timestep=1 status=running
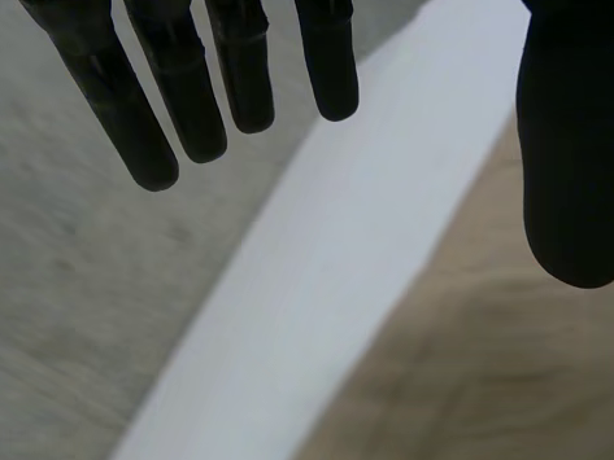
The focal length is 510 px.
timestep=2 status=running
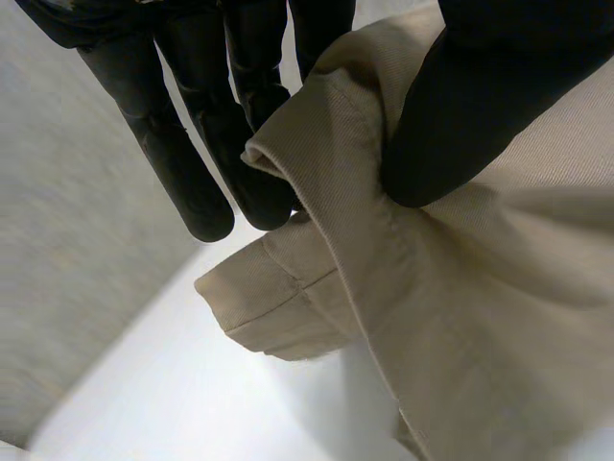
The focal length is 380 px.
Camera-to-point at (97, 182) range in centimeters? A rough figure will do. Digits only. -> 58
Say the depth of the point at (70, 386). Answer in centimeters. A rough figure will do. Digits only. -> 60
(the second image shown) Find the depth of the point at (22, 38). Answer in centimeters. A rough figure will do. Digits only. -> 51
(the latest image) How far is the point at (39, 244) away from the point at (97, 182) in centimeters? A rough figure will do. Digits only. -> 12
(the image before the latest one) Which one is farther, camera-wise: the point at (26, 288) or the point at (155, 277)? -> point at (155, 277)
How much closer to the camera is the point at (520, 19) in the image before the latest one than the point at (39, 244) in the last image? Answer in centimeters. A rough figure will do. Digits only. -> 12
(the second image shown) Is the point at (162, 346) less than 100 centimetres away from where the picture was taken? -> yep
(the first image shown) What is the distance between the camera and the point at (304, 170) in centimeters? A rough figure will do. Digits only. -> 66
